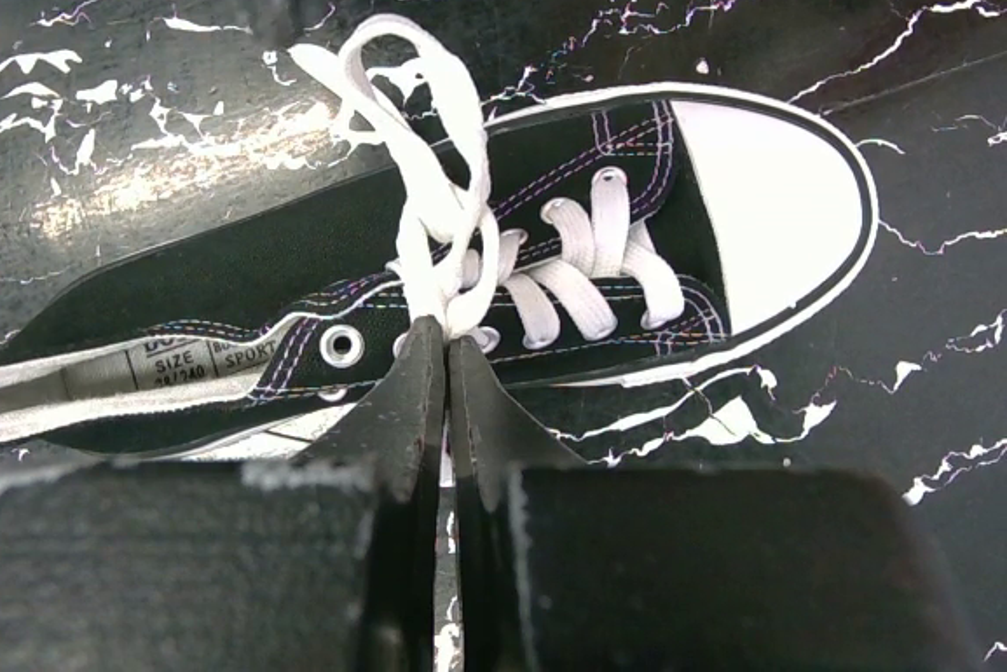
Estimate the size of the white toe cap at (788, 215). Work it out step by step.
Physical size ≈ 5.5 cm
Endpoints: (761, 113), (811, 300)
Size in the image = √((811 - 761)² + (300 - 113)²) = 194 px
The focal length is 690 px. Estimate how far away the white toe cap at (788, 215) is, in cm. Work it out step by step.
Distance from the camera = focal length × physical size / size in the image = 690 × 5.5 / 194 = 19.6 cm
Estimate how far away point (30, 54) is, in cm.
23.6
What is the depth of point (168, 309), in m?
0.181
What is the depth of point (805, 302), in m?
0.189
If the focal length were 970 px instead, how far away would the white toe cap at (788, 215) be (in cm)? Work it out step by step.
Distance from the camera = focal length × physical size / size in the image = 970 × 5.5 / 194 = 27.5 cm
